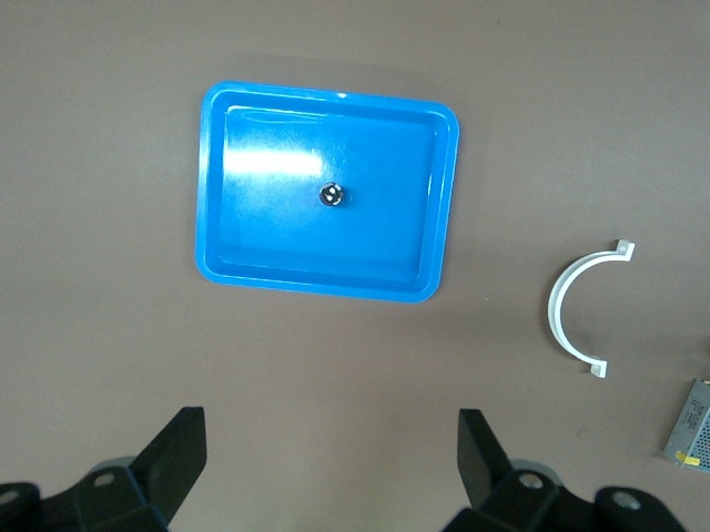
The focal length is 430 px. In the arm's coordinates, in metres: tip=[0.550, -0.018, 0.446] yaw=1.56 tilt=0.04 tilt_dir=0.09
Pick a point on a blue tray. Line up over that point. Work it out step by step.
Blue tray: pixel (324, 187)
Spot straight below the gripper: (350, 274)
Offset right in the picture ≈ -0.028 m
Offset up in the picture ≈ 0.119 m
Picture right, in the arm's axes = (cos(yaw), sin(yaw)) = (cos(1.56), sin(1.56)) = (0.011, 1.000)
Picture up, in the arm's axes = (-sin(yaw), cos(yaw)) = (-1.000, 0.011)
Move = offset right · picture right + offset up · picture up = -0.028 · (0.011, 1.000) + 0.119 · (-1.000, 0.011) = (-0.119, -0.027) m
Goal = tip + move = (0.550, -0.018) + (-0.119, -0.027) = (0.431, -0.045) m
Length of the move = √((-0.119)² + (-0.027)²) = 0.122 m
Lined up before the move (within 0.02 m)? 0.122 ≥ 0.02, so no
